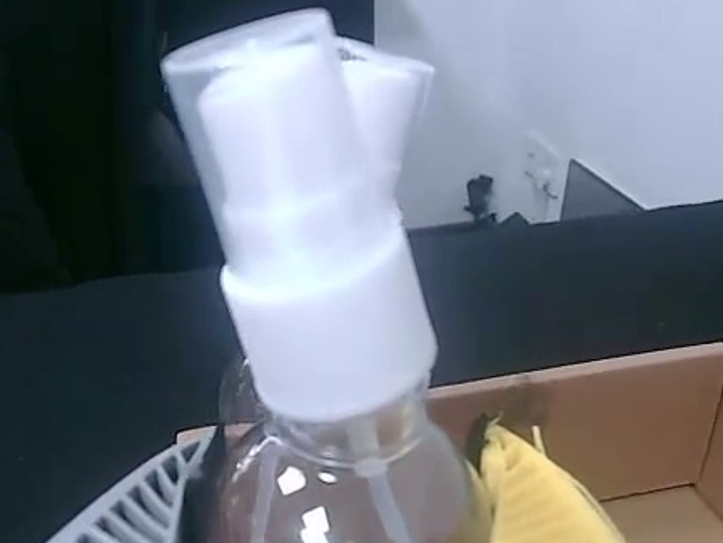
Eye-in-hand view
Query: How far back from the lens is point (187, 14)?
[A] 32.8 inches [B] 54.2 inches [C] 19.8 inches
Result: B
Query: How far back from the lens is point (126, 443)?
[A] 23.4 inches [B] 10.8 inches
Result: B
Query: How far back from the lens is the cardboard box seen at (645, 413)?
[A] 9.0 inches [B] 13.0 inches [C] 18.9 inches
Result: A
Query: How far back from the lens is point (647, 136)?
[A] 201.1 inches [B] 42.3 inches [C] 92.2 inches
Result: B
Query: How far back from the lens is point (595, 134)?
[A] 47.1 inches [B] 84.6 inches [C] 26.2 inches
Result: A
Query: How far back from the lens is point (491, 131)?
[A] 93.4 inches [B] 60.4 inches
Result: B
